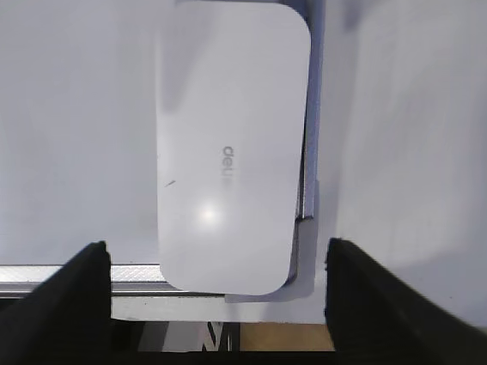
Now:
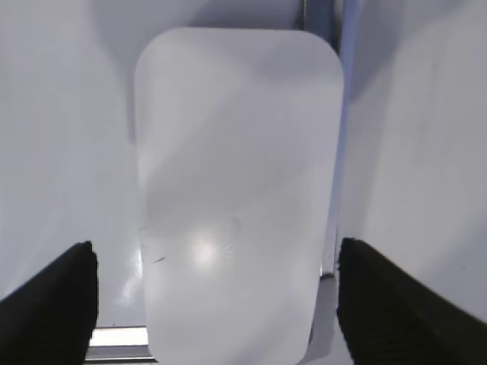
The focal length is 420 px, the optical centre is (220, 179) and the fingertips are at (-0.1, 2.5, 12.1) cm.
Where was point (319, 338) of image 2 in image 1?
[302, 279]
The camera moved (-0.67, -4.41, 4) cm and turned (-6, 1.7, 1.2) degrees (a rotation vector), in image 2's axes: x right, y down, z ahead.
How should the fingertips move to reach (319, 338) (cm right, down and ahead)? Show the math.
Same point in image 1: (302, 279)
Lens distortion: small
With the camera's turn undone = (302, 279) rotated by (6, -1.7, -1.2) degrees = (289, 232)
Shift in y = 232 - 338 = -106 px
Pixels from centre = 232 - 179 = 53 px
Depth = (focal length × move down - pixels from centre × move ahead) / shift = (420 × (-4.41) - 53 × 4) / (-106) = (-1852.2 - 212) / (-106) = -2064.2 / (-106) = 19.5 cm
Right of the camera = (x - centre x) × depth / focal length = (319 - 220) × 19.5 / 420 = 4.6 cm
Down from the camera = (y - centre y) × depth / focal length = (338 - 179) × 19.5 / 420 = 7.4 cm
From the fingertips = (right, down, depth) - fingertips = (4.6, 7.4, 19.5) - (-0.1, 2.5, 12.1) = (4.7, 4.9, 7.4) cm
Is that point where the fingertips would close? no
